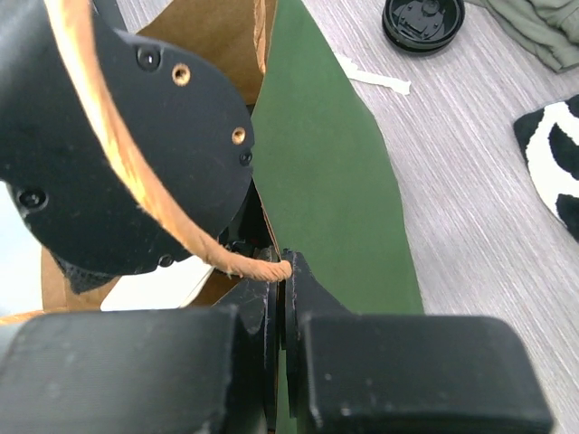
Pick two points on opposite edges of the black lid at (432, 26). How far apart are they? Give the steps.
Actual size: about 8.8 cm
Endpoints: (383, 26), (460, 26)
Size in pixels = 460 - 383 = 77 px
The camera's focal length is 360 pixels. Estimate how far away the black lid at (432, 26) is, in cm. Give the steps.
Distance from the camera = focal length * actual size / size in pixels = 360 * 8.8 / 77 = 41.1 cm
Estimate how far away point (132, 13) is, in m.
0.498
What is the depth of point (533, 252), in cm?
36.2
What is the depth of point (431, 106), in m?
0.409
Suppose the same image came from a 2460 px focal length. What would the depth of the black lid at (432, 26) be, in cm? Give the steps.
Distance from the camera = focal length * actual size / size in pixels = 2460 * 8.8 / 77 = 281.1 cm
